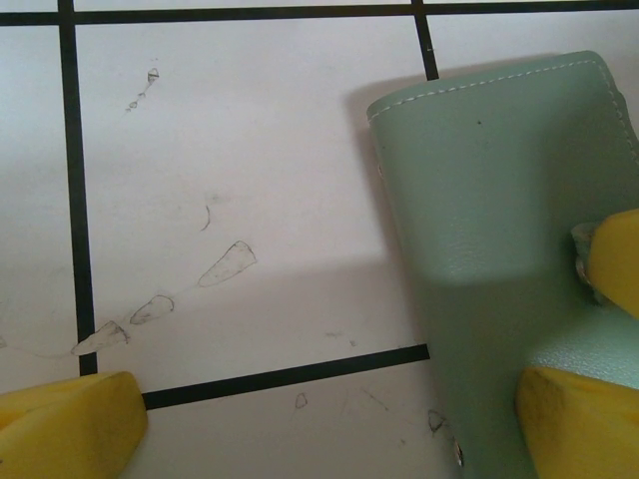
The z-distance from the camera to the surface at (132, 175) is 4 inches.
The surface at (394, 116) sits 4 inches from the camera.
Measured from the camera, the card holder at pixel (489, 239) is 4 inches away.
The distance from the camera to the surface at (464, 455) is 4 inches.
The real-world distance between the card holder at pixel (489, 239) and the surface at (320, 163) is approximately 2 inches.
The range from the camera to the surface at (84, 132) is 4 inches.
